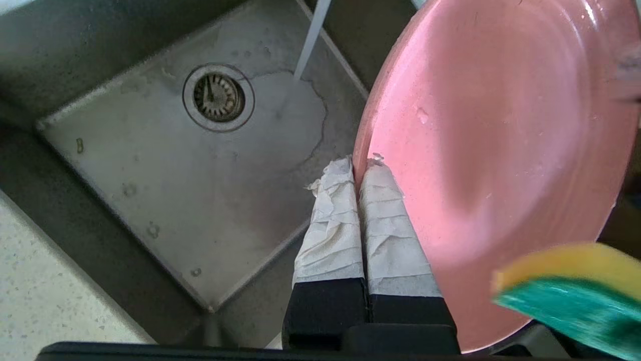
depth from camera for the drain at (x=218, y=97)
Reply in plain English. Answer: Depth: 0.561 m.
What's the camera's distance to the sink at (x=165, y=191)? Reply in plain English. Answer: 0.519 m or so.
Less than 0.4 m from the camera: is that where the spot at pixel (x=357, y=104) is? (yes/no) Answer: no
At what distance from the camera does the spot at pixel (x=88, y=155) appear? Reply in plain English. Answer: Estimated at 0.487 m.
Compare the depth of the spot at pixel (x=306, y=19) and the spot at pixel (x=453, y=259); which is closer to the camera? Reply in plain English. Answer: Should be the spot at pixel (x=453, y=259).
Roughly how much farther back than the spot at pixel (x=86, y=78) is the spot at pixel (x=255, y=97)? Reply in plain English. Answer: Roughly 0.123 m farther from the camera.
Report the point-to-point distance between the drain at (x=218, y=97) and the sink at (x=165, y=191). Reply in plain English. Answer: About 0.182 m, straight-line.
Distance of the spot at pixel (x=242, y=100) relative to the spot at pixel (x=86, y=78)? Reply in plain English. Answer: The distance is about 0.227 m.
